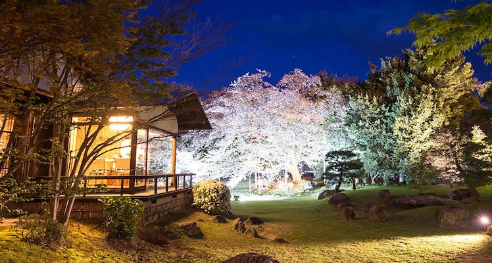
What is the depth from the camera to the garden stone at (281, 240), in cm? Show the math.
Edge pixels: (273, 239), (288, 242)
Physical span parallel to the image plane ≈ 36.0 cm
Span in the image = √((288 - 273)² + (242 - 239)²) = 15 px
Focal length ≈ 310 px
Distance = focal length · physical span / span in the image = 310 · 36.0 / 15 = 744.0 cm
